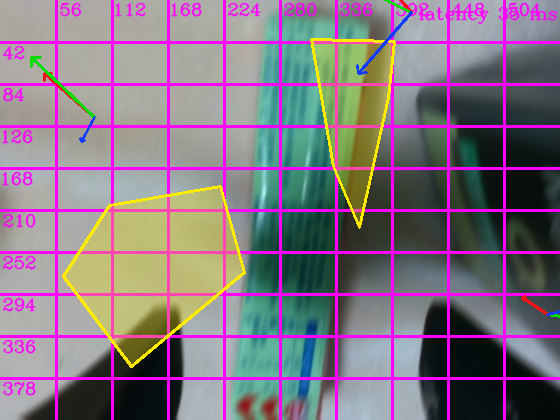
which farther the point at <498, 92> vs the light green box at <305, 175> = the light green box at <305, 175>
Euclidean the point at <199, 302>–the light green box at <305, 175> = 6.0 centimetres
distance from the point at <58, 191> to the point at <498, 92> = 13.0 centimetres
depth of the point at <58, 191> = 16.9 centimetres
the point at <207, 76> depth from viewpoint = 16.1 centimetres
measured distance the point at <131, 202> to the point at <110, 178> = 1.0 centimetres
